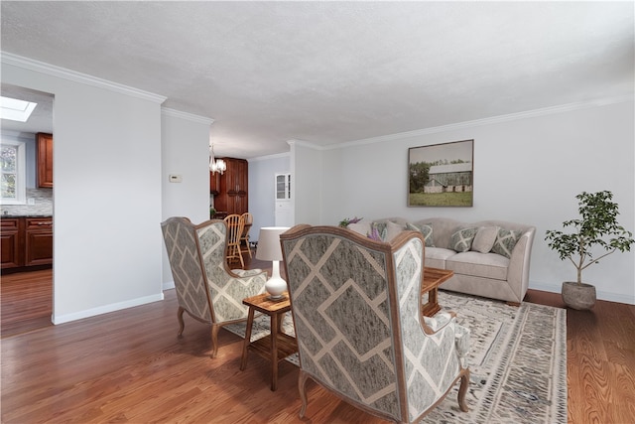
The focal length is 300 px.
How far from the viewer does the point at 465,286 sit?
372cm

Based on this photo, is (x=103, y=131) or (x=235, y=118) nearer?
(x=103, y=131)

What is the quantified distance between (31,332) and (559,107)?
632 cm

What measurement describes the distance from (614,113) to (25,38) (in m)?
5.95

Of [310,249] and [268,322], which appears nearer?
[310,249]

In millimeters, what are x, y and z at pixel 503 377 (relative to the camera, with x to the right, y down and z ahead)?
(1239, 1103, 1982)

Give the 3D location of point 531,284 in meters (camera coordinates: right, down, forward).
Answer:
(2.95, 1.00, 4.10)

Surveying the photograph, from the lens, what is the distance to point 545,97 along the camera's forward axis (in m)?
3.56

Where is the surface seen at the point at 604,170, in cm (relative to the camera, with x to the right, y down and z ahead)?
(350, -51, 362)

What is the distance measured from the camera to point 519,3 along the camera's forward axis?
1.88 meters

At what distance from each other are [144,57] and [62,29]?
54cm

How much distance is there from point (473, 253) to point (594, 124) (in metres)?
2.15

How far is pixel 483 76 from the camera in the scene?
296cm

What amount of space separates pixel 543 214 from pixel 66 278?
5647 mm

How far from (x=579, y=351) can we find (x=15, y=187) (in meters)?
8.12

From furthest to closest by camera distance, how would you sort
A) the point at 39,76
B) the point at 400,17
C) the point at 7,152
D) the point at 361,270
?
the point at 7,152
the point at 39,76
the point at 400,17
the point at 361,270

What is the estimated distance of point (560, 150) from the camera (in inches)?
154

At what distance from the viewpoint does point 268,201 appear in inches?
319

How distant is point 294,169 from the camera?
5906 mm

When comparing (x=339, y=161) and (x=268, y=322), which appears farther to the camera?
(x=339, y=161)

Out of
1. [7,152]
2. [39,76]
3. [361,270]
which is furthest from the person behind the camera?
[7,152]

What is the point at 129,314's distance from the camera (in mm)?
3121

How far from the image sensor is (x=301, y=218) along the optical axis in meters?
6.07
